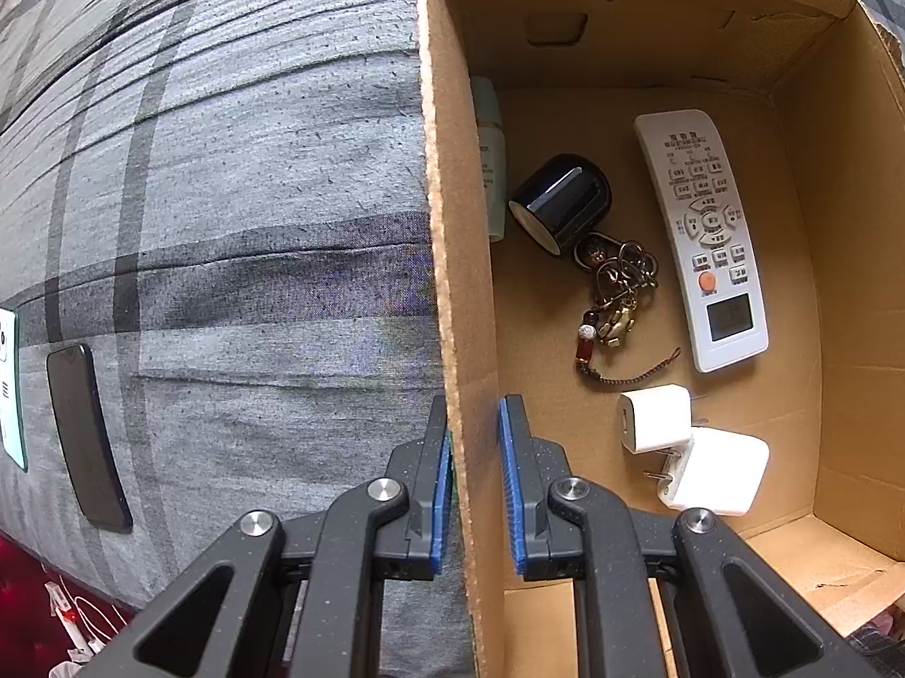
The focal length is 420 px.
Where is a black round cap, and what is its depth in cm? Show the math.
Position in the image: (563, 203)
Opposite edges: (535, 171), (591, 231)
Span in the image = √((591 - 535)² + (231 - 171)²) = 82 px
Real span ≈ 3.7 cm
Depth = focal length × real span / span in the image = 420 × 3.7 / 82 = 19.0 cm
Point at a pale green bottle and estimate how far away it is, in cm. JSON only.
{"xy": [492, 159], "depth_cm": 18.7}
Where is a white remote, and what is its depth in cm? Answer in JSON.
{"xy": [702, 233], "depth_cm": 18.1}
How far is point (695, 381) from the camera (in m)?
0.20
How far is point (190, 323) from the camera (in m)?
0.21
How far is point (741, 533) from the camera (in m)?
0.19
